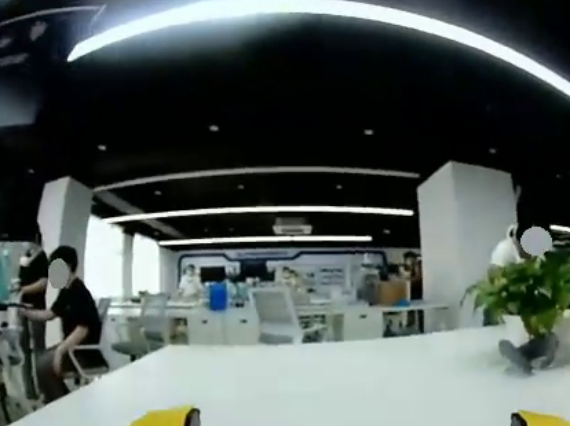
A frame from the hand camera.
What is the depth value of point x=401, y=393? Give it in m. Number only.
0.469
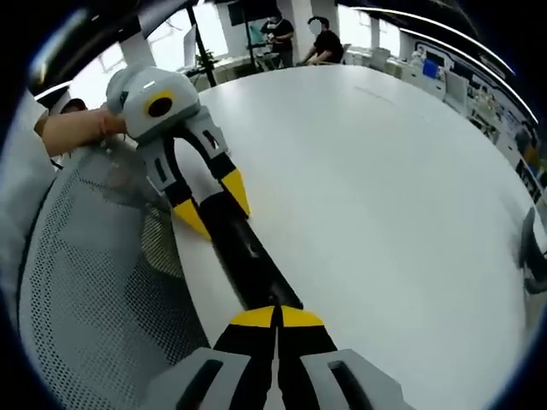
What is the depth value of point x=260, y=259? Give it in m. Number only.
0.147
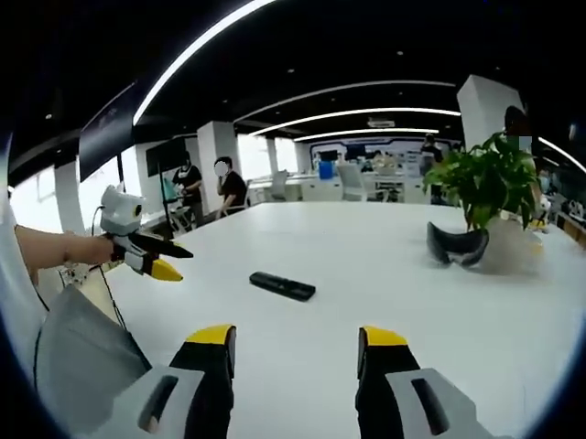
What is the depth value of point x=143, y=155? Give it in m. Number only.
2.800
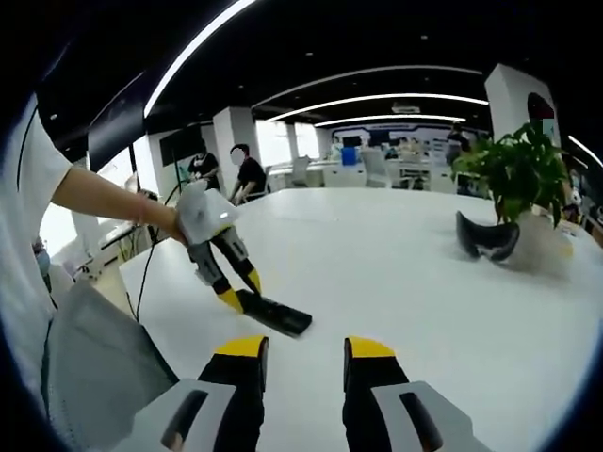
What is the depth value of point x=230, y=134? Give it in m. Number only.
3.402
